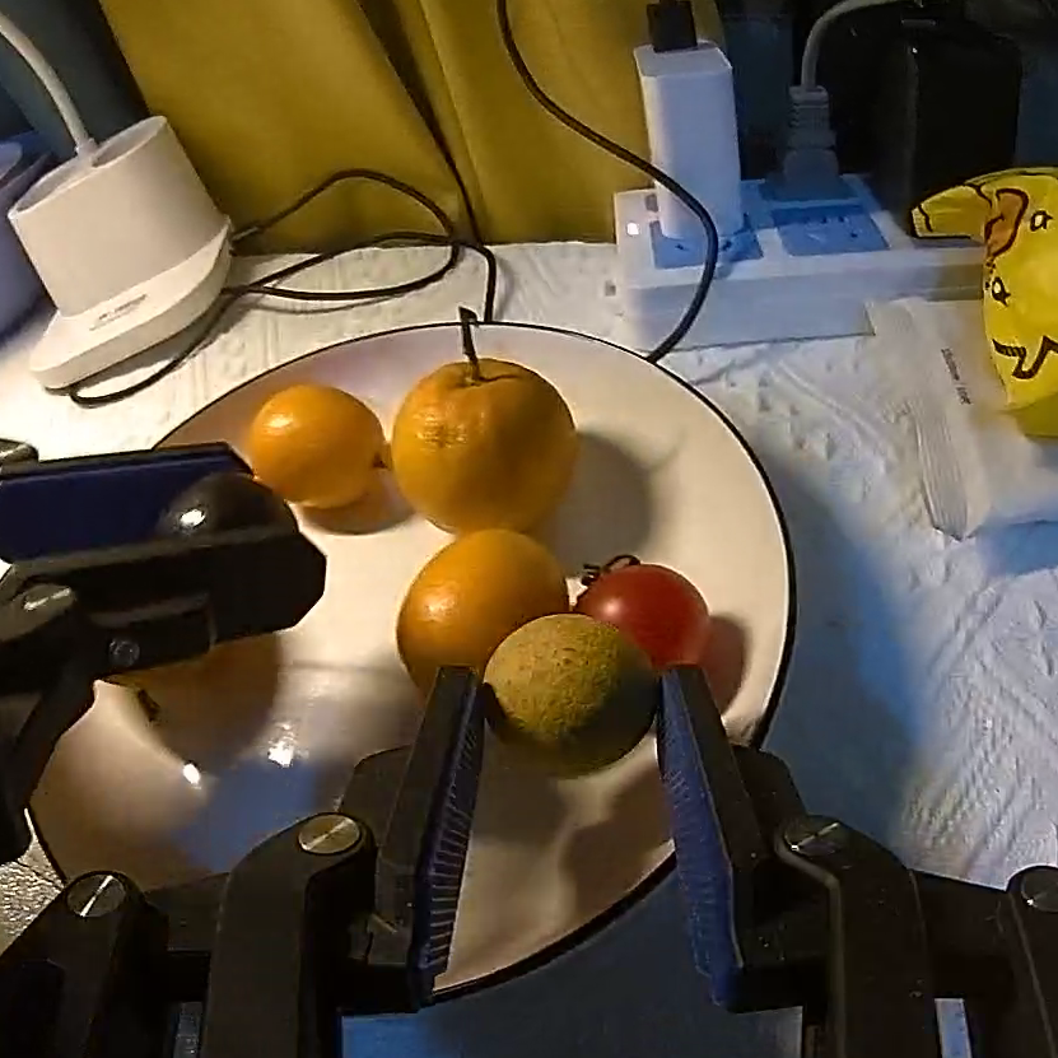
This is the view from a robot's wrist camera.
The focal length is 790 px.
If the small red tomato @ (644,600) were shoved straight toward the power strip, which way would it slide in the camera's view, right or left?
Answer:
right
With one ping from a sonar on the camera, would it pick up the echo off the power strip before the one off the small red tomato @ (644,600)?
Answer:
no
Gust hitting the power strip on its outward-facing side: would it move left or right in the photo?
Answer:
left
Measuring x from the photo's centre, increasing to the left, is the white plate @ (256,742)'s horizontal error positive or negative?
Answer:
positive
